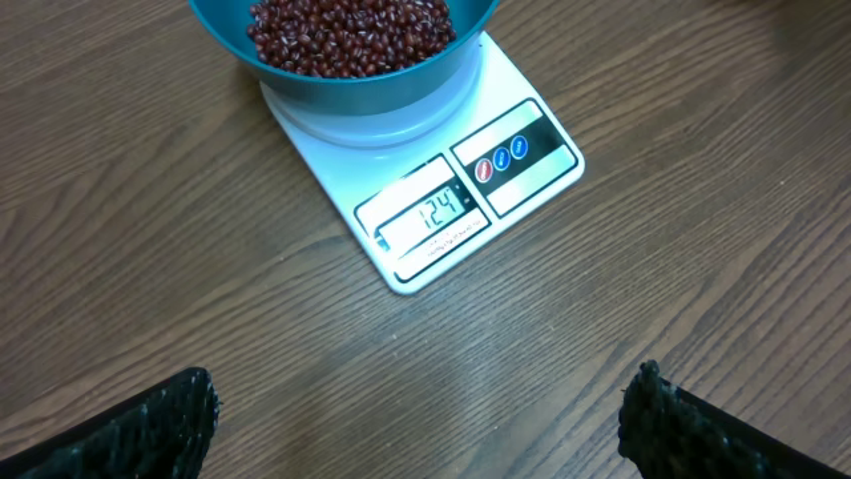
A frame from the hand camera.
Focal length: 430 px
gripper pushed 0.15 m where it points... still short of the white scale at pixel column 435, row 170?
(a) No (b) Yes
b

How far must the jaws travel forward to reach the level of the display at pixel column 420, row 221?
(a) 0.349 m (b) 0.173 m
b

Lateral offset, tool tip to the white scale? Report lengths in metres.
0.005 m to the right

